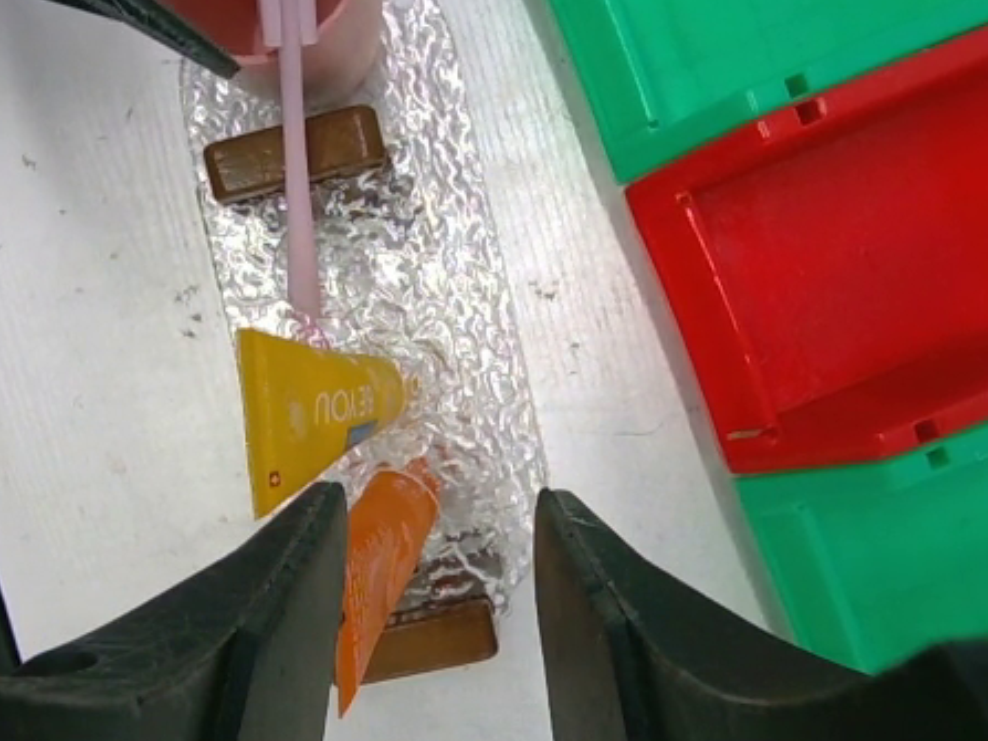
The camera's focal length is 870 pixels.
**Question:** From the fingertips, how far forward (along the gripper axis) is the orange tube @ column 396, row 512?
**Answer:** 0.064 m

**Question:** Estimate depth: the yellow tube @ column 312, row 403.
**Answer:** 0.238 m

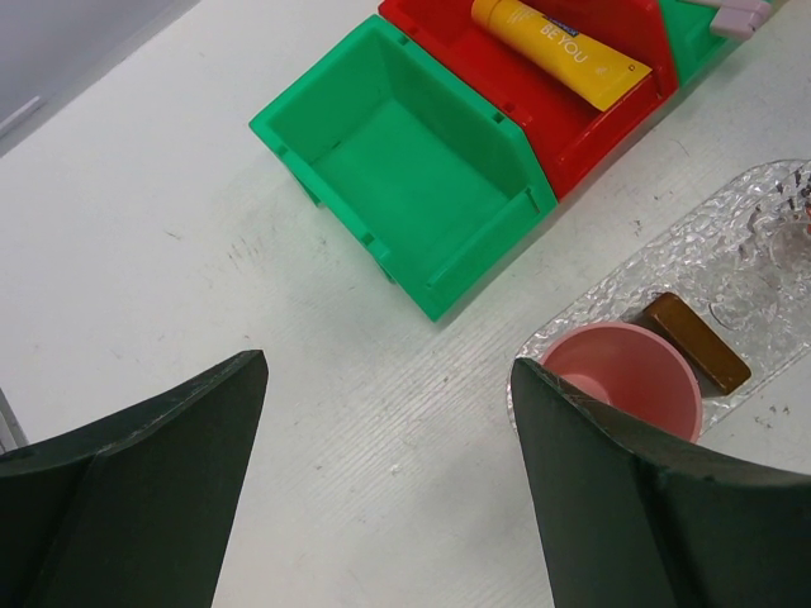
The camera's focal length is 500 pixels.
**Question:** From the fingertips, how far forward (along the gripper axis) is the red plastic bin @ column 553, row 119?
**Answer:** 0.278 m

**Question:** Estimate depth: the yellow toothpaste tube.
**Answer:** 0.344 m

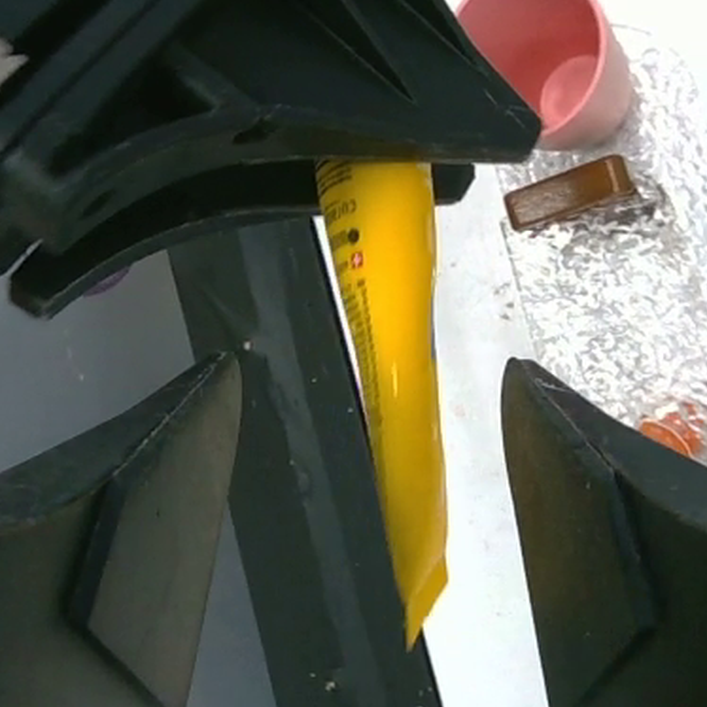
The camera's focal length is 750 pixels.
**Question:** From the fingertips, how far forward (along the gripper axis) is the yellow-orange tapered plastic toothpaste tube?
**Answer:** 0.040 m

